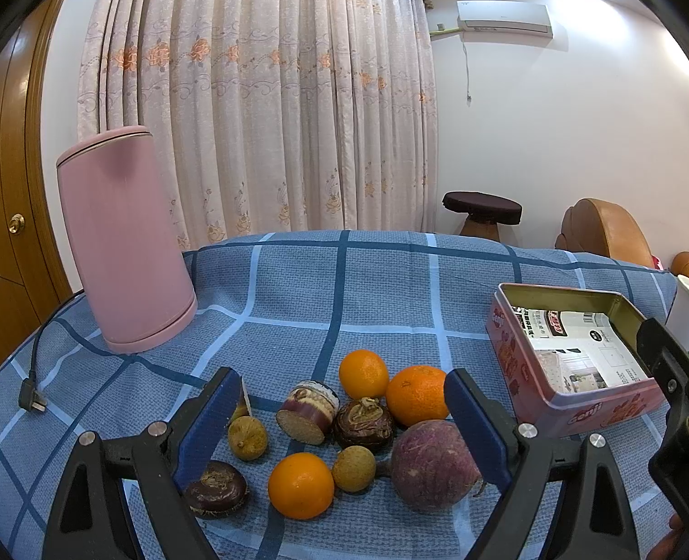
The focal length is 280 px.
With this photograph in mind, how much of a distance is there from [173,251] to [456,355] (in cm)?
30.6

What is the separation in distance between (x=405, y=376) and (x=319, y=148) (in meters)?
1.243

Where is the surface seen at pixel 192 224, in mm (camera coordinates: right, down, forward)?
(-534, -201, 872)

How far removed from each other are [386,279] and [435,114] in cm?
231.9

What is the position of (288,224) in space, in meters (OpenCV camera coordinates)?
(-0.247, -0.247, 1.204)

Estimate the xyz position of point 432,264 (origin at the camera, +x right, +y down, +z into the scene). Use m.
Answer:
(0.097, -0.018, 0.300)

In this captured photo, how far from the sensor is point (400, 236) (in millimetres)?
328

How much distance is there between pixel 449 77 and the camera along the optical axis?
72.90 inches

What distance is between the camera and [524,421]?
14.9 centimetres

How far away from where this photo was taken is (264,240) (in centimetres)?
34.7

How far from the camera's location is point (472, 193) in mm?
2114

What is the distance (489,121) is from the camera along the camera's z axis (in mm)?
1868

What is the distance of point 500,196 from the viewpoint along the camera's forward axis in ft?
6.954

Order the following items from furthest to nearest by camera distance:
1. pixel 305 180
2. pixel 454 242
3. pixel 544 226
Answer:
1. pixel 544 226
2. pixel 305 180
3. pixel 454 242

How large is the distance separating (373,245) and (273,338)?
0.151 metres

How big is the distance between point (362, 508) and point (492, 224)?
208.5 cm

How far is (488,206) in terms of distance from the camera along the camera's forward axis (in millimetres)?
1710

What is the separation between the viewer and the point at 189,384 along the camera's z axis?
196 millimetres

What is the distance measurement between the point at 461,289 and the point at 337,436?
207mm

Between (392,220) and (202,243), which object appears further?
(392,220)

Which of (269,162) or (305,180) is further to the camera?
(305,180)

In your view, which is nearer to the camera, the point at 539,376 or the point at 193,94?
the point at 539,376

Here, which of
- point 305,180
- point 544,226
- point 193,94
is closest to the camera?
point 193,94
